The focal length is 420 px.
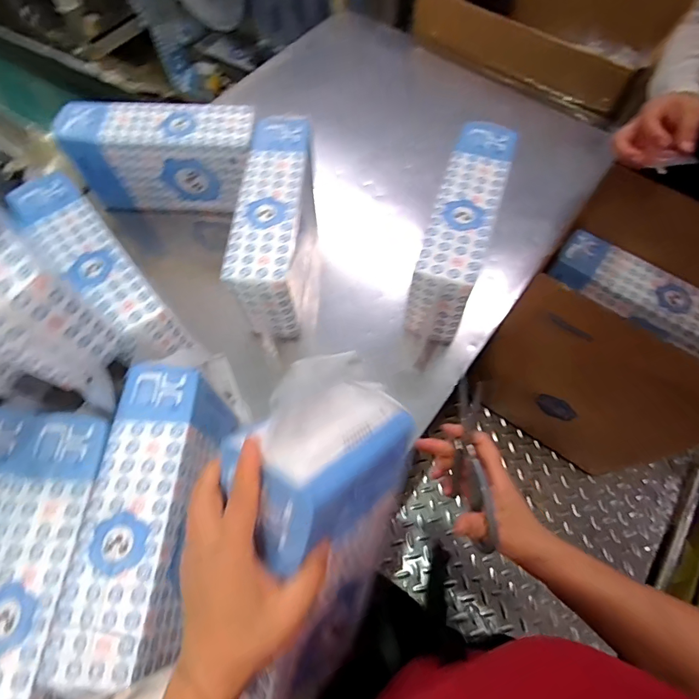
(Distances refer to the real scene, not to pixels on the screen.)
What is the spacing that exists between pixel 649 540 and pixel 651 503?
0.080 m

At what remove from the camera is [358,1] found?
153.9 cm

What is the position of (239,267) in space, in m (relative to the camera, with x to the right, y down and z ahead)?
(-0.148, -0.111, 0.574)

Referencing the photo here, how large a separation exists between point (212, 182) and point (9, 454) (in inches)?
20.40

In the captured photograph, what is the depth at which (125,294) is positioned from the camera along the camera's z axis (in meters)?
0.558

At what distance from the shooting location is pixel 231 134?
69.2 centimetres

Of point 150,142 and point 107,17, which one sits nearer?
point 150,142

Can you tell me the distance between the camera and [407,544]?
84.7 cm

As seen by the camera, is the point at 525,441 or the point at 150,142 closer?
the point at 150,142

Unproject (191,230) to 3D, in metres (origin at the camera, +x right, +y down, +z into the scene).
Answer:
(-0.322, -0.243, 0.864)

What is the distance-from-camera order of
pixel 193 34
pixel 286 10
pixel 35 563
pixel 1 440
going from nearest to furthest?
pixel 35 563, pixel 1 440, pixel 286 10, pixel 193 34

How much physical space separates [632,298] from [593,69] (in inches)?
20.76

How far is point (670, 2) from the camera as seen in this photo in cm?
89.7

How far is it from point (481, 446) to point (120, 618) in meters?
0.380

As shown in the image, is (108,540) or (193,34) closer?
(108,540)

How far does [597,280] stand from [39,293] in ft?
2.690

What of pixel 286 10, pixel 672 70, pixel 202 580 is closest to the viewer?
pixel 202 580

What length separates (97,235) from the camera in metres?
0.602

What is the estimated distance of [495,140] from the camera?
678 millimetres

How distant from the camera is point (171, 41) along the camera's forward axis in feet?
6.635

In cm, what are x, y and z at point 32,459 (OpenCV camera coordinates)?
(-34.9, 12.1, 46.7)

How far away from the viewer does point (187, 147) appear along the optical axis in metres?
0.683

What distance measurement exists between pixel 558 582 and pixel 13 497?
0.552 meters
